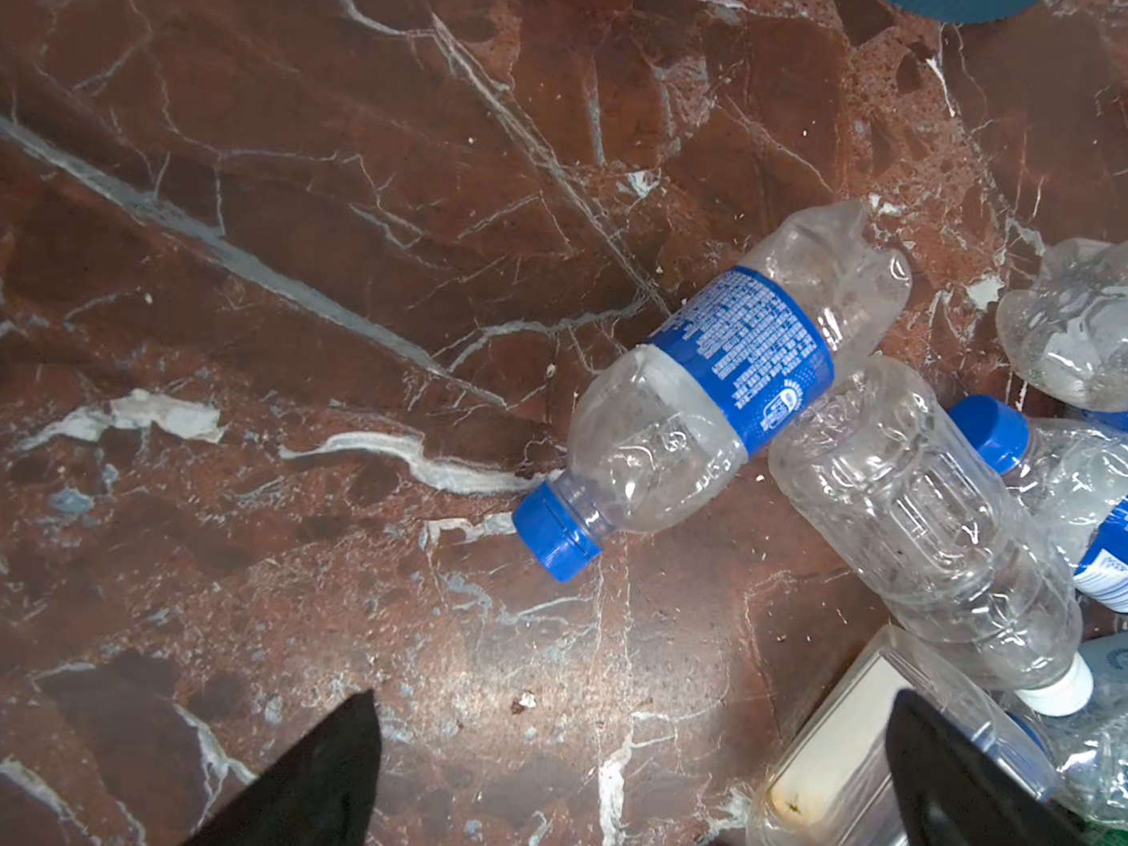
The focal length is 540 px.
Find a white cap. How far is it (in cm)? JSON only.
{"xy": [1061, 699], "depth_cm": 22.2}
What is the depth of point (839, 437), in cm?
18.0
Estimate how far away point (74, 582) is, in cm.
17.4
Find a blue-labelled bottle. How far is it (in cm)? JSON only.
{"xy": [692, 402], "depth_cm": 16.8}
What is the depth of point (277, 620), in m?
0.19
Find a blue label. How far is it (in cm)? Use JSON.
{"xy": [745, 341], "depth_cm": 17.1}
